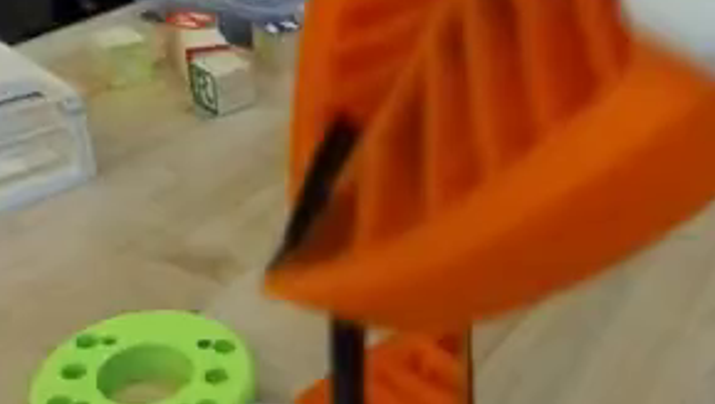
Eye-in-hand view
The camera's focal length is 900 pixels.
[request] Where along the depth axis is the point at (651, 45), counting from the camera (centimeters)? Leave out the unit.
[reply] 9.7
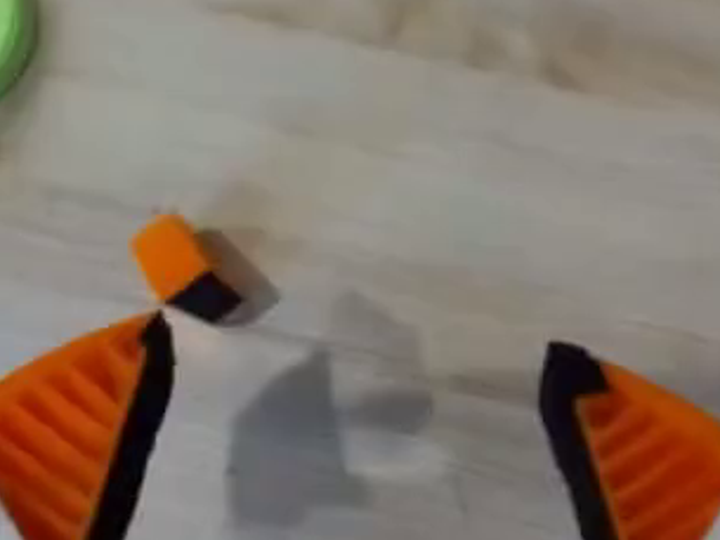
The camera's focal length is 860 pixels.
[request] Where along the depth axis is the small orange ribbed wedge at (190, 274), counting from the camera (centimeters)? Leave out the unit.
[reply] 31.4
